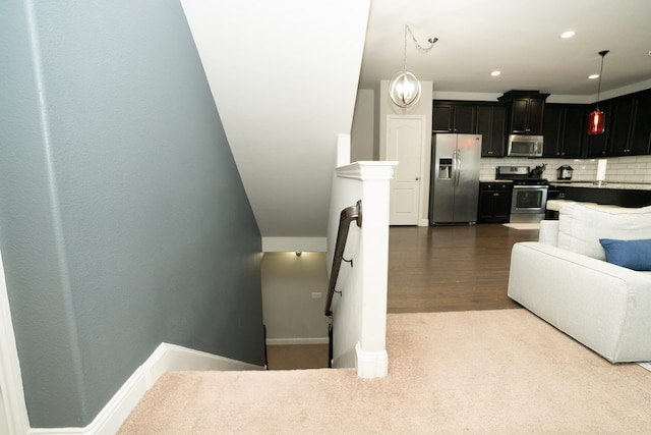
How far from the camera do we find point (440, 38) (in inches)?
140

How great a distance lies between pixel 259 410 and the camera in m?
1.23

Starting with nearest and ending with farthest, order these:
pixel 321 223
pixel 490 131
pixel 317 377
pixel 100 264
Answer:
pixel 100 264 → pixel 317 377 → pixel 321 223 → pixel 490 131

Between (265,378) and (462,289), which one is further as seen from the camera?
(462,289)

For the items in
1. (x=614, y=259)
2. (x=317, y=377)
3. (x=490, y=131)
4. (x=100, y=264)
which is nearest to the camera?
(x=100, y=264)

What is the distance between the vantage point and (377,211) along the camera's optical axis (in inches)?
54.3

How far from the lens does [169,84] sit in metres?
1.59

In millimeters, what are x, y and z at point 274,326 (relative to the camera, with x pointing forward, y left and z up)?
(5934, 998, -2114)

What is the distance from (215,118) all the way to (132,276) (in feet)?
5.06

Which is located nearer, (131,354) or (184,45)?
(131,354)

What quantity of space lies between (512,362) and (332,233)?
90.7 inches

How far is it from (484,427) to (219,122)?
253cm

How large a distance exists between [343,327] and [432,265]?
1.44 metres

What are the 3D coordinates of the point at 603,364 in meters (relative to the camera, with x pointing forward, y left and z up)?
(1.58, -1.43, -0.76)

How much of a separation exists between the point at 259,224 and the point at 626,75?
6435 mm

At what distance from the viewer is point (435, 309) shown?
2.29 meters

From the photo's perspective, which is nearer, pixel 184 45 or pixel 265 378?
pixel 265 378

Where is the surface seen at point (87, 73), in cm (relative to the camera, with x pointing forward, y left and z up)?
(100, 77, 47)

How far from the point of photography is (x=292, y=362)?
18.5 feet

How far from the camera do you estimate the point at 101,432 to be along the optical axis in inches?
41.0

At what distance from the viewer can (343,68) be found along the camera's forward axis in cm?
222

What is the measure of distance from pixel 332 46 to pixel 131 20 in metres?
1.24

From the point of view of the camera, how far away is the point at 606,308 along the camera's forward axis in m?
1.58
